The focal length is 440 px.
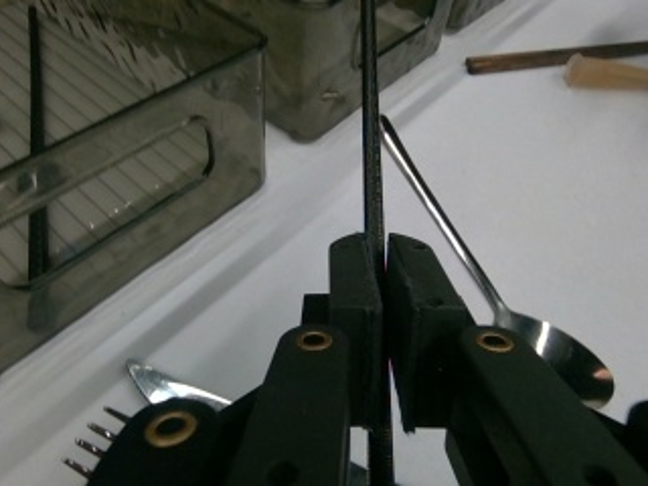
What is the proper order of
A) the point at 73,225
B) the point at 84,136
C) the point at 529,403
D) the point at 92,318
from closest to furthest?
the point at 529,403 → the point at 84,136 → the point at 92,318 → the point at 73,225

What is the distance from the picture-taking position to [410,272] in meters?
0.086

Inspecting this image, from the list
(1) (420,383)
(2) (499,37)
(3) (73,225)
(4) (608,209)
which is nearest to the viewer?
(1) (420,383)

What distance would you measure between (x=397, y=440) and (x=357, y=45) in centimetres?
18.4

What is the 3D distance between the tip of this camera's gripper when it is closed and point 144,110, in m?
0.090

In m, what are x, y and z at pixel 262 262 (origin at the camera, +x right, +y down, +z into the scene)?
(-0.028, 0.009, 0.200)

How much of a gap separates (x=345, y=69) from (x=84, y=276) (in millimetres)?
156

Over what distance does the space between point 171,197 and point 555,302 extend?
17.6 cm

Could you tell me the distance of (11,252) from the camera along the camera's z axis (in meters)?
0.191

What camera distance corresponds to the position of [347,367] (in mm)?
64

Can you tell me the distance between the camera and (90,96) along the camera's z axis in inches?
9.98

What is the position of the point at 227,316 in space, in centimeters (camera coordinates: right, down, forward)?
(-4.0, 3.1, 18.4)

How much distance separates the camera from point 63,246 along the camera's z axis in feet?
0.642

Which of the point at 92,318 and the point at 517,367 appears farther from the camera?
the point at 92,318

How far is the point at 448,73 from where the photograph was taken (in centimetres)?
30.0

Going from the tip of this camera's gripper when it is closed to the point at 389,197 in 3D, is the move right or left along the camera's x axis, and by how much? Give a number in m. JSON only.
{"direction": "right", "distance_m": 0.021}

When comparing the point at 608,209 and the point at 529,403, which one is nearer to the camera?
the point at 529,403

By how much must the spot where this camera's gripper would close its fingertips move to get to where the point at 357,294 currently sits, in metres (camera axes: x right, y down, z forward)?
(-0.007, 0.002, -0.033)

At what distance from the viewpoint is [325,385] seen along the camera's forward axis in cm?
6.0

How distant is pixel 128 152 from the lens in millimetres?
146

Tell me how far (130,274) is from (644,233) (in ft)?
0.846

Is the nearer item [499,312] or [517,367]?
[517,367]

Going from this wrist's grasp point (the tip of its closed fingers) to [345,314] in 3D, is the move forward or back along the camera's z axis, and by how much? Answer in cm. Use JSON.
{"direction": "back", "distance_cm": 3.7}

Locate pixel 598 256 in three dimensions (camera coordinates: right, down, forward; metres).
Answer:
(0.140, 0.007, 0.218)

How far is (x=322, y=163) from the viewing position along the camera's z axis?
23.9 centimetres

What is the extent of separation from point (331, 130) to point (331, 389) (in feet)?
0.699
